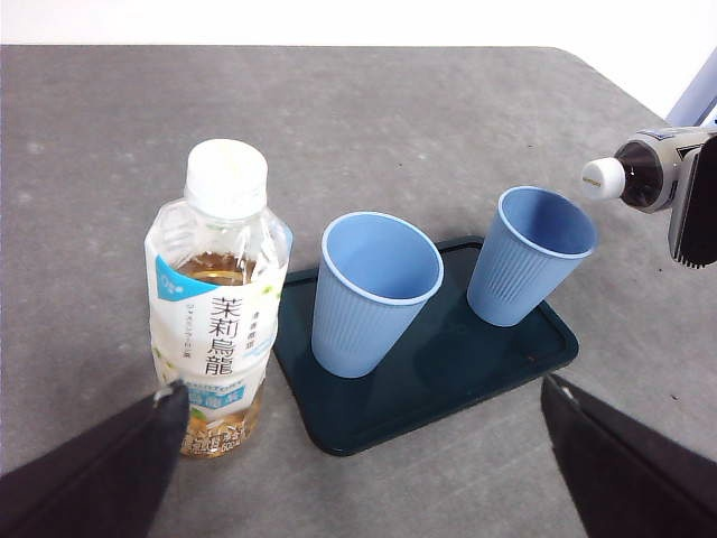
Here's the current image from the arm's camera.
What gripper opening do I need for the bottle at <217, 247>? 2 inches
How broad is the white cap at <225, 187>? 1 inch
